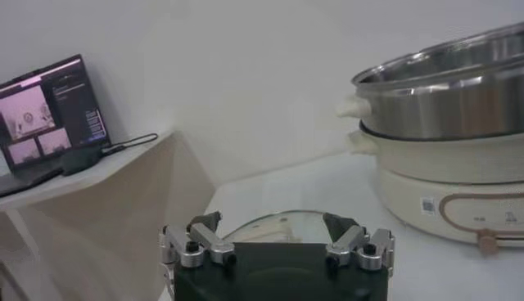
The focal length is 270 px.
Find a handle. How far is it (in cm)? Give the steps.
Pixel: (355, 108)
Edge pixels: (338, 105), (371, 107)
Span in pixels = √((371 - 338)² + (107 - 105)²) = 33 px
True span ≈ 4.5 cm
Depth = focal length · true span / span in pixels = 270 · 4.5 / 33 = 36.8 cm
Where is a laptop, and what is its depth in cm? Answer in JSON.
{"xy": [51, 123], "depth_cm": 74.1}
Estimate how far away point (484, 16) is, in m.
0.591
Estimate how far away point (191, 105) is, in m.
0.728
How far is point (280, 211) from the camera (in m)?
0.550
